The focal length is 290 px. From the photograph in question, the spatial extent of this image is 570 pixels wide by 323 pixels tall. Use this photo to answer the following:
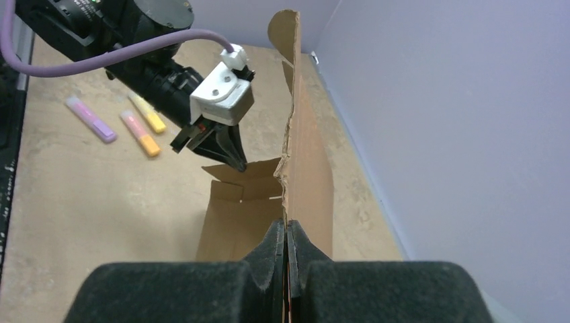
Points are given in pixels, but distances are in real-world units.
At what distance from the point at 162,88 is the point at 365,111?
1.988 ft

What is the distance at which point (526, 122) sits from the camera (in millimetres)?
491

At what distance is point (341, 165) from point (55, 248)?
59.8 cm

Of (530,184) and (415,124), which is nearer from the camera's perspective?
(530,184)

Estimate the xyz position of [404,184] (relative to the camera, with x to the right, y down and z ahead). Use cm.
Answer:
(27.7, 4.7, 70.5)

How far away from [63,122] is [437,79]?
753 mm

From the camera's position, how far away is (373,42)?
30.54 inches

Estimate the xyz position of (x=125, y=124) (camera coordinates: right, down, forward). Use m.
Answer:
(-0.332, -0.083, 0.582)

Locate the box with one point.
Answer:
[309, 175]

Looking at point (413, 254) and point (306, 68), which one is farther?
point (306, 68)

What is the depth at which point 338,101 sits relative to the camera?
2.945 ft

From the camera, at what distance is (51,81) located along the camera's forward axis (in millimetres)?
568

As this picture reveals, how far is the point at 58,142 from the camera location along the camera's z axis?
20.28 inches

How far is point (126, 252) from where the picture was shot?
46.6 centimetres

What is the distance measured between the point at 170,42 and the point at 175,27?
0.065ft

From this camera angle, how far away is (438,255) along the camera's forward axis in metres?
0.635

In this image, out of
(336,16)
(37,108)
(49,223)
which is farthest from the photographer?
(336,16)

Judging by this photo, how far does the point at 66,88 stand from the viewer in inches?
22.62

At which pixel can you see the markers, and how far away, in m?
[140,134], 0.567 m
